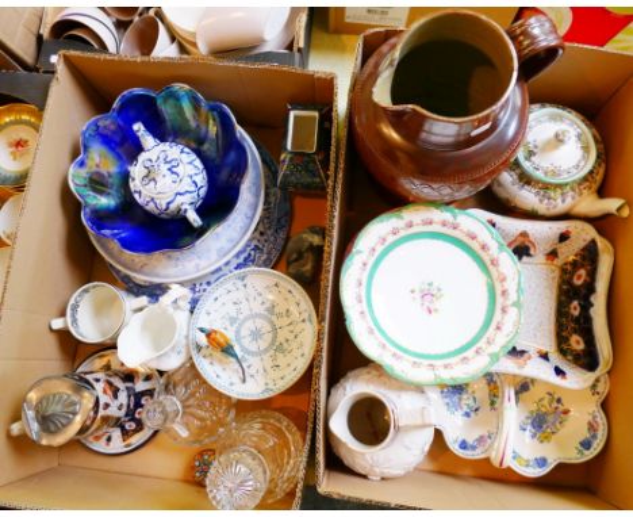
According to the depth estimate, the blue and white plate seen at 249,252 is 905 millimetres from the camera.
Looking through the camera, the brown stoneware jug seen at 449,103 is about 793 millimetres away.
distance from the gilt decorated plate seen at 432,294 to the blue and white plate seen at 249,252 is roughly 239 millimetres
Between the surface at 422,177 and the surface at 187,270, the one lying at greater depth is the surface at 187,270.
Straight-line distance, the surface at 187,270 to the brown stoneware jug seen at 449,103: 376 millimetres.
